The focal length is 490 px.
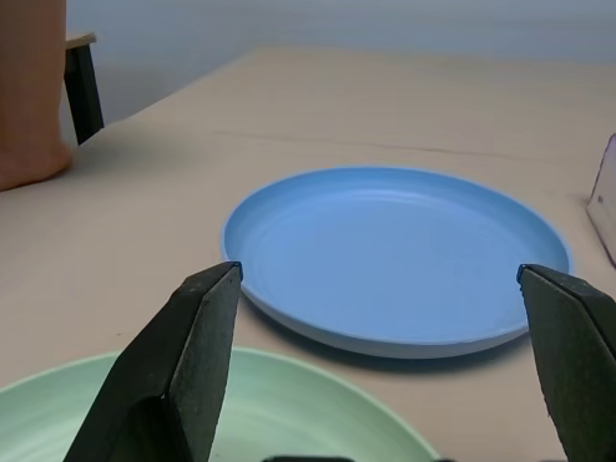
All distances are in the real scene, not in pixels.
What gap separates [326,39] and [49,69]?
1.05 metres

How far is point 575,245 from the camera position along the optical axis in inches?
12.17

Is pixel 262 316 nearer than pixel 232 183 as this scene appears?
Yes

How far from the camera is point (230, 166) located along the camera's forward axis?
43.8 cm

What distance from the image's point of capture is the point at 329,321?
0.769ft

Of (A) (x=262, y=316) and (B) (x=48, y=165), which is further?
(B) (x=48, y=165)

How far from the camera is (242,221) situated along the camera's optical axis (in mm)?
298

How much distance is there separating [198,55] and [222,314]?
1.51 meters

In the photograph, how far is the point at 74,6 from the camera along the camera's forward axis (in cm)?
151.5

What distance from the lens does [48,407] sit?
0.618 ft

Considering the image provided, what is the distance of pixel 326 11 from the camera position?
1.28 metres

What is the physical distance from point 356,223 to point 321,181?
0.158 ft

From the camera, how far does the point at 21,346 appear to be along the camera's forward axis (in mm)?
231

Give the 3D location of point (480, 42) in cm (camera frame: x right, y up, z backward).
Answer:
(42.3, 46.2, -117.3)

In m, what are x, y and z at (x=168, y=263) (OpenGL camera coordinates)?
(-0.082, -0.019, -0.294)

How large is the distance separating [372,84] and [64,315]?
24.02 inches

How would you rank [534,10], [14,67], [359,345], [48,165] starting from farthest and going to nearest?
1. [534,10]
2. [48,165]
3. [14,67]
4. [359,345]

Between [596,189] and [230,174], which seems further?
[230,174]

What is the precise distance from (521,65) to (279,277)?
33.58 inches

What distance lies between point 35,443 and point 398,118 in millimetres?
493

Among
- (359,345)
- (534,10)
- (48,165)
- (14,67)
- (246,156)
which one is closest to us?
(359,345)

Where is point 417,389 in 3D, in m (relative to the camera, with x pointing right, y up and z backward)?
(0.046, -0.067, -0.205)

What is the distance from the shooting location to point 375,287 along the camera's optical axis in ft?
0.86
